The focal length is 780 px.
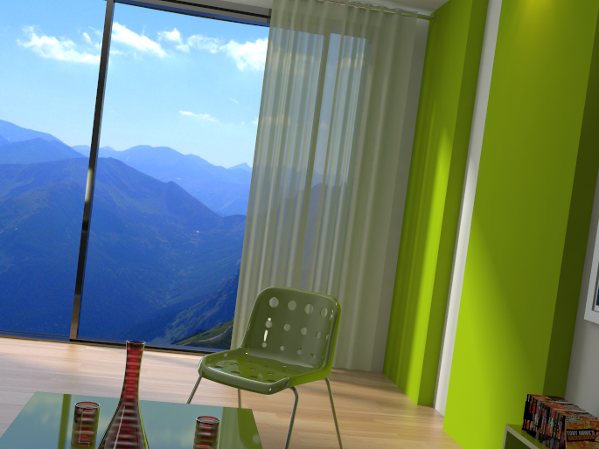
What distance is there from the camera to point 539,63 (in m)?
3.68

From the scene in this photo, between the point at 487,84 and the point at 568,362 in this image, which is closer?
the point at 568,362

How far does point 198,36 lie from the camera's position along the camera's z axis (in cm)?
1150

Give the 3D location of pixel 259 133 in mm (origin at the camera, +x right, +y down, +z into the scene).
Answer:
(-277, -631, 5394)

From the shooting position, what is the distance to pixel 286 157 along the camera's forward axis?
17.8ft

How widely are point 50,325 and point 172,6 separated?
7135mm

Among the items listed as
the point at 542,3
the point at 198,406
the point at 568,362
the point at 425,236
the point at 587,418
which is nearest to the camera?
the point at 587,418

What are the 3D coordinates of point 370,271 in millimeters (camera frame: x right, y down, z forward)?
(507, 335, 5522)

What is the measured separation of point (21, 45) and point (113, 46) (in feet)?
4.06

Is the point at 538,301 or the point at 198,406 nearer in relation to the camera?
the point at 198,406

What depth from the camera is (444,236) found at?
4790 mm

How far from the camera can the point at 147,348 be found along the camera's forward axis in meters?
5.44

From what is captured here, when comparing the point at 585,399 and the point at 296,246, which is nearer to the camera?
the point at 585,399

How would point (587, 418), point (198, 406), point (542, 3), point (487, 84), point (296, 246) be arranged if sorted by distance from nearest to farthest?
point (587, 418)
point (198, 406)
point (542, 3)
point (487, 84)
point (296, 246)

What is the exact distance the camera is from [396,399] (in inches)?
193

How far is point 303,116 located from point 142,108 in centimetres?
650

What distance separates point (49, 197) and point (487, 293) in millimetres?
8584

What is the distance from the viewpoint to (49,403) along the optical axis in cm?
275

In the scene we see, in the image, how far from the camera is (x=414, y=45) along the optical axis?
18.4ft

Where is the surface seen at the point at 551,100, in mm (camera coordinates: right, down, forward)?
(1138, -558, 3496)

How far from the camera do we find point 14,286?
11109 mm

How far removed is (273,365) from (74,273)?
8405mm

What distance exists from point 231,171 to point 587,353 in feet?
29.2
